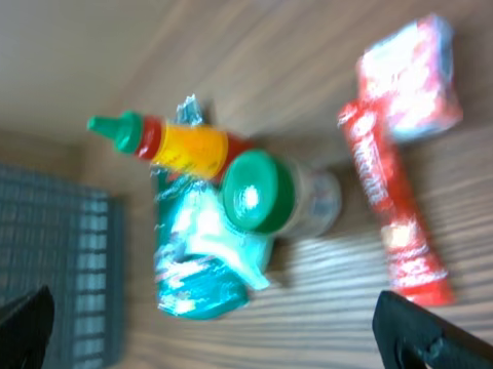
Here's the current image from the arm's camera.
camera depth of the red Nestle sachet at pixel (x=418, y=273) ... 21.7 cm.
camera depth of the green lid at pixel (x=256, y=186) ... 25.8 cm.
camera depth of the bottle at pixel (x=197, y=150) ... 34.2 cm.
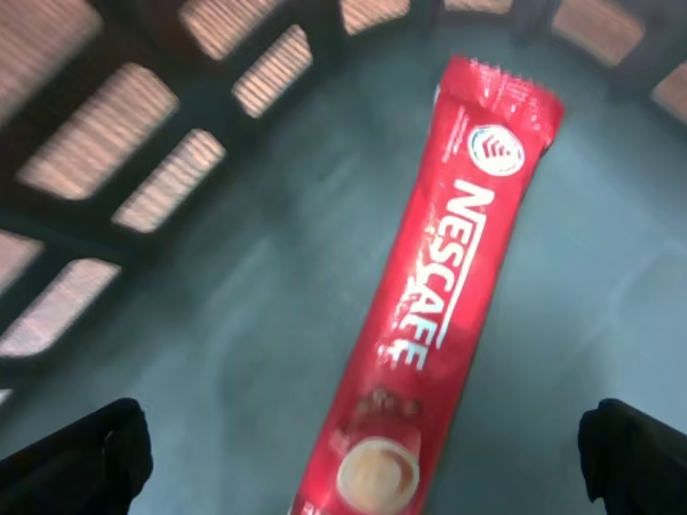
camera depth of the red tube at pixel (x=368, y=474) ... 10.8 cm.
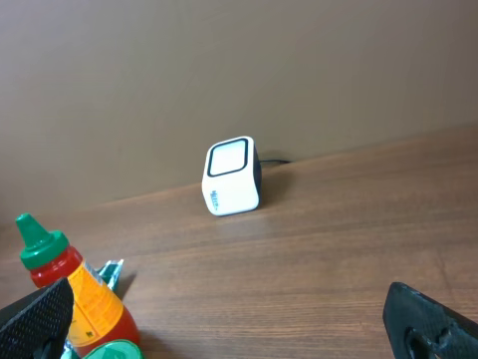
camera depth of the green lid at pixel (x=47, y=243) ... 28.5 cm.
